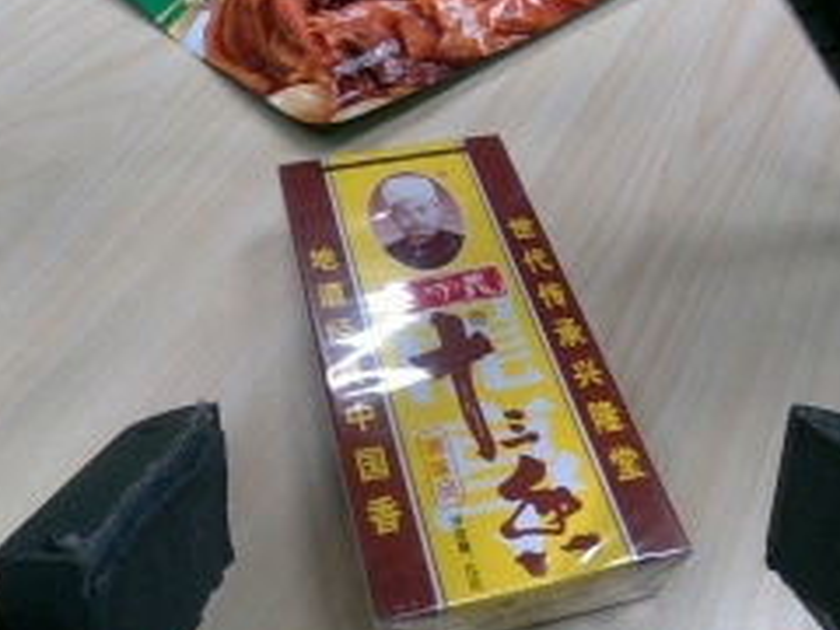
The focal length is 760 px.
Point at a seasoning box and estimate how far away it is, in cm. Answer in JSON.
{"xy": [481, 386], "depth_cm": 15.4}
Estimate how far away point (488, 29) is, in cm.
25.5
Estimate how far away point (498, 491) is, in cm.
14.1
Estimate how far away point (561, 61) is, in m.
0.258
